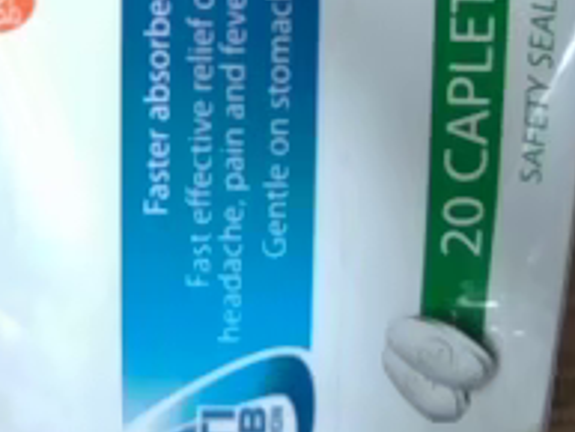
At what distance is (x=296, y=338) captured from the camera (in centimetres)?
7.3

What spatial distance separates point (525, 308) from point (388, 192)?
0.55 inches

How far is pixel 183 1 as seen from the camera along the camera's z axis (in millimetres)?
68

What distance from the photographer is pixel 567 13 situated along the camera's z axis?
7.1 centimetres

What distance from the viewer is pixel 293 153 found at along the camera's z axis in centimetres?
7.0

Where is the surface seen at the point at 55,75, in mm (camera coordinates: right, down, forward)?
(-17, -10, 69)

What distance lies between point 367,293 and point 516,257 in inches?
0.45

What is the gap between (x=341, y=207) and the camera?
0.234ft

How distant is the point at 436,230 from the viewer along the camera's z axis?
0.072 m

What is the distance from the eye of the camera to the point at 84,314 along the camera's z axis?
72 millimetres

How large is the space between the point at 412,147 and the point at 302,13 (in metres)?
0.013

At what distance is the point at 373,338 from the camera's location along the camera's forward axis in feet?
0.240

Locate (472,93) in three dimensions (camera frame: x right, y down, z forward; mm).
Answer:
(13, -9, 70)

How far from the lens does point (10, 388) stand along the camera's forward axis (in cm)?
7.3

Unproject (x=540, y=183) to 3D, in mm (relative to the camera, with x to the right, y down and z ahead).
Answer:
(19, -2, 72)
